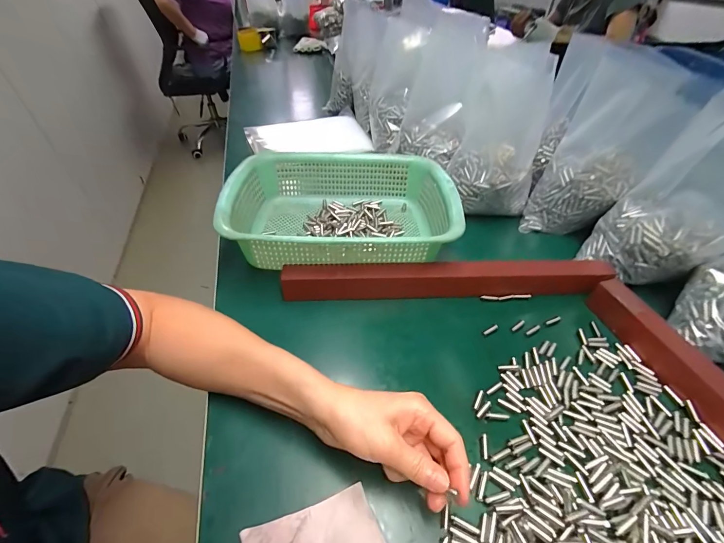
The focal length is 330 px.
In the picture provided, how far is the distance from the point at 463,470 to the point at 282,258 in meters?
0.278

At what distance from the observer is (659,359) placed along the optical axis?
34.6 centimetres

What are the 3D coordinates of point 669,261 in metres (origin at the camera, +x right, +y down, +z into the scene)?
(0.349, -0.011, 0.378)

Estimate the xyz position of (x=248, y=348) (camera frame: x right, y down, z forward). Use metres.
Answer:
(-0.097, 0.066, 0.286)

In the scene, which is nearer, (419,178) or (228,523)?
(228,523)

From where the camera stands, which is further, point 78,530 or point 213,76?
point 213,76

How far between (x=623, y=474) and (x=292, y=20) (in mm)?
1684

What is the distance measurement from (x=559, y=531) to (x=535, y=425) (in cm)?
7.7

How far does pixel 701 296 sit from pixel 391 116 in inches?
21.42

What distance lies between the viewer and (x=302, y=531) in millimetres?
240

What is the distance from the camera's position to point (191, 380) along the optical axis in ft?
0.986

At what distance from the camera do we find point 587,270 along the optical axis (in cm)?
40.4

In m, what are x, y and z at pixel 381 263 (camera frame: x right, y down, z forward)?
(0.024, -0.010, 0.405)

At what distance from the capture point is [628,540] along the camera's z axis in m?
0.240

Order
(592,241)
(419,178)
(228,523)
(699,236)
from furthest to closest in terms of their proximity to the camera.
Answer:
(419,178) → (592,241) → (699,236) → (228,523)

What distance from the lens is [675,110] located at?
371 millimetres

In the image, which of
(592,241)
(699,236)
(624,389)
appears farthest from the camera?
(592,241)

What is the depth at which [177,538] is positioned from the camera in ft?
1.105

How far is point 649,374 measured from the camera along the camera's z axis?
0.339m

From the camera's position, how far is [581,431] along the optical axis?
298 mm

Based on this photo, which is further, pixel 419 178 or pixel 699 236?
pixel 419 178

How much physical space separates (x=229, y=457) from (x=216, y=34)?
209.1 centimetres

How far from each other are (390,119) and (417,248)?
387 mm
